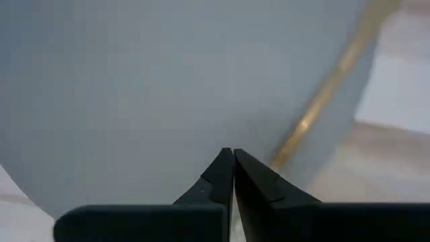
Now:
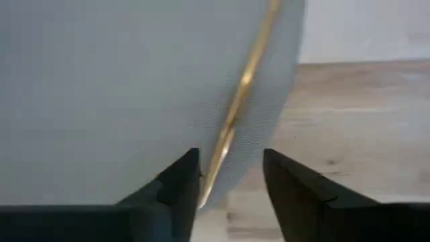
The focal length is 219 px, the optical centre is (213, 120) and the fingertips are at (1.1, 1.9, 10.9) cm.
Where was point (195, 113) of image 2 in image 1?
[250, 145]
